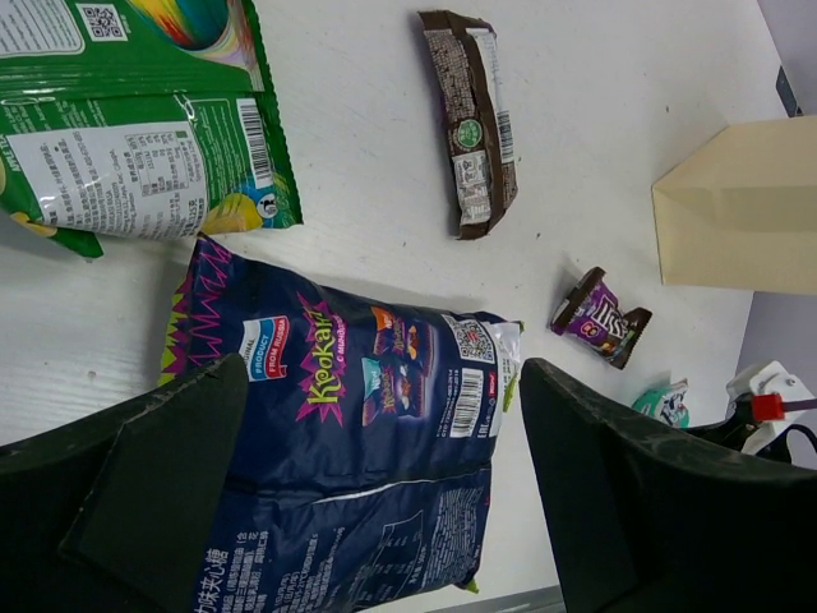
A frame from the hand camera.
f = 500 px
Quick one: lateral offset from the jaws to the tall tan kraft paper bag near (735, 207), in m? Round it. right by 0.31 m
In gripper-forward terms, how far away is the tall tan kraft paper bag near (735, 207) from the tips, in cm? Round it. about 28 cm
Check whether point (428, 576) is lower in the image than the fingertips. yes
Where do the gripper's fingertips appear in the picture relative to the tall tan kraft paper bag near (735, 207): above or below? below
